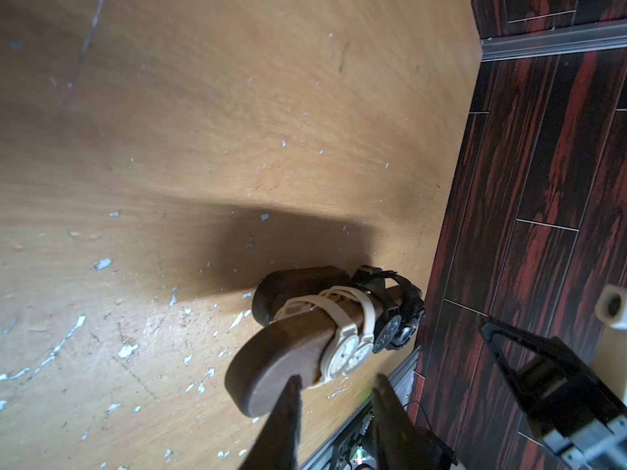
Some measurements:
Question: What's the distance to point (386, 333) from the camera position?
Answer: Point (386, 333) appears at a camera distance of 228 mm.

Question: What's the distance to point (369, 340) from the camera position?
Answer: Point (369, 340) appears at a camera distance of 200 mm.

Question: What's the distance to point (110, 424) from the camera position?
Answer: Point (110, 424) appears at a camera distance of 167 mm.

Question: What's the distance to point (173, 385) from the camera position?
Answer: Point (173, 385) appears at a camera distance of 192 mm.

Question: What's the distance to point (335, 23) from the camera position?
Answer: Point (335, 23) appears at a camera distance of 229 mm.

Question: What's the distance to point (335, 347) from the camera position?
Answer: Point (335, 347) appears at a camera distance of 162 mm.

